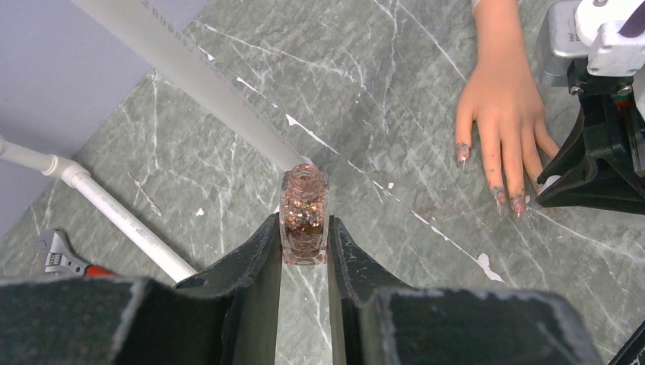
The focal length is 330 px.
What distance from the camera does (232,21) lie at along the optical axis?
53.2 centimetres

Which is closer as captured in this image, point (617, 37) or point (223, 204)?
point (617, 37)

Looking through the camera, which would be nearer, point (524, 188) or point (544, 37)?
point (544, 37)

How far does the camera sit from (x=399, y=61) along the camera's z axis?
1.401 feet

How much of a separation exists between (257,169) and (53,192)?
1.233ft

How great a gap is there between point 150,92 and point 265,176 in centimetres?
27.3

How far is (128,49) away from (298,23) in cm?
27.5

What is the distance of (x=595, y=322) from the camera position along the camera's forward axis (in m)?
0.299

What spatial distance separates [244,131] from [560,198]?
0.864 ft

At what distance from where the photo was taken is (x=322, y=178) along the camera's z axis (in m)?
0.141

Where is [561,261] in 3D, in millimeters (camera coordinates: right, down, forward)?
(236, 76, 319)

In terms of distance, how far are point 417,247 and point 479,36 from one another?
0.827 ft

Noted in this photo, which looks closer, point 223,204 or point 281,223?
point 281,223

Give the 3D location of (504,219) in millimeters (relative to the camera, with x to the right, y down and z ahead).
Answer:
(193, 37, 343)

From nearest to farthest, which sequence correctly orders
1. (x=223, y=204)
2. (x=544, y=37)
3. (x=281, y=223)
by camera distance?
(x=281, y=223) < (x=544, y=37) < (x=223, y=204)

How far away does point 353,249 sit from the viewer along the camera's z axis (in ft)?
0.362

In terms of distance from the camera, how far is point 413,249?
14.20 inches

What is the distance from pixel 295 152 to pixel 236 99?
0.115 meters

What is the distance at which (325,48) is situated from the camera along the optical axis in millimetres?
466

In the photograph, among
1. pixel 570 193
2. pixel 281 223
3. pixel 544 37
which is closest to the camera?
pixel 281 223

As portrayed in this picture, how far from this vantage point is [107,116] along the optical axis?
0.555 meters

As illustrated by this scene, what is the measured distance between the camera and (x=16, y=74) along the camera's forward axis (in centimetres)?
43.8

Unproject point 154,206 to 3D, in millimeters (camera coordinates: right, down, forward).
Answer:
(-244, 32, 476)
